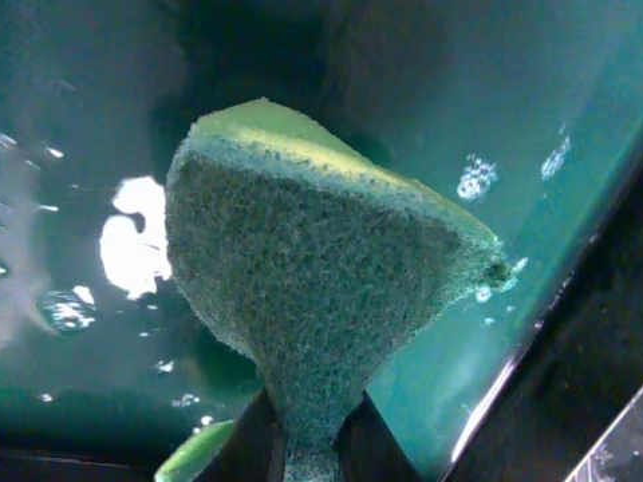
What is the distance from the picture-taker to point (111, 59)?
97mm

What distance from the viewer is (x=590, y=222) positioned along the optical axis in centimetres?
13.1

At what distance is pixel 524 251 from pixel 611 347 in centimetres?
3.5

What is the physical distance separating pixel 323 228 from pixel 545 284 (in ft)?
0.338

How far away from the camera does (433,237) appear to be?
0.070m

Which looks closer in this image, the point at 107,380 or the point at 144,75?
the point at 144,75

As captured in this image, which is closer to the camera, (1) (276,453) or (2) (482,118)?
(1) (276,453)

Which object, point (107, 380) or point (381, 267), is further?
point (107, 380)

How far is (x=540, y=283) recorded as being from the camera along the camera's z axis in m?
0.139

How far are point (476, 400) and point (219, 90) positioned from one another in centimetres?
13.3

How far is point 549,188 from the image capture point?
12.6 cm

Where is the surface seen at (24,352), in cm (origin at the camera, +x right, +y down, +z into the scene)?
(-8.7, 3.3, 12.5)

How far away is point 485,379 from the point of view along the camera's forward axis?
0.153 meters

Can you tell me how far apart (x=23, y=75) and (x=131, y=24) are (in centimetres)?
2.7

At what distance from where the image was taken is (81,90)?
0.099 meters

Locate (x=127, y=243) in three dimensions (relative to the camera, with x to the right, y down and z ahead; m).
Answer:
(-0.052, 0.001, 0.115)

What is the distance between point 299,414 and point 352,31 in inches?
3.29

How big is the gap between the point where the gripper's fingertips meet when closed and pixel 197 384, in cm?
5.8

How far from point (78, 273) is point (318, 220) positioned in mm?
85

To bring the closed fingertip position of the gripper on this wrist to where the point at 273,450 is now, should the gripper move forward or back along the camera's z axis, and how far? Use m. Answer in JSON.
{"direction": "back", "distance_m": 0.031}

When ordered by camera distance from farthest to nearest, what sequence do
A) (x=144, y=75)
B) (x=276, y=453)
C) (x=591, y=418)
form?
1. (x=591, y=418)
2. (x=144, y=75)
3. (x=276, y=453)

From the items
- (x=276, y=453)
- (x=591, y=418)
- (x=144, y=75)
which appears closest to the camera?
(x=276, y=453)

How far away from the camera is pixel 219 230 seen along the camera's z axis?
6.9cm

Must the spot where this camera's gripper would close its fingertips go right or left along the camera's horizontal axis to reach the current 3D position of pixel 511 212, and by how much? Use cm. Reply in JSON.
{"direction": "right", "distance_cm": 5.8}

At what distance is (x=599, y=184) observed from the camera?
0.415 ft

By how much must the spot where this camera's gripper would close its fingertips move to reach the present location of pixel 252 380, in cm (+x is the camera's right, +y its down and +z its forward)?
(-1.9, 1.2, 4.5)

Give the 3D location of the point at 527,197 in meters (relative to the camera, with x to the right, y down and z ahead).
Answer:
(0.059, -0.013, 0.126)
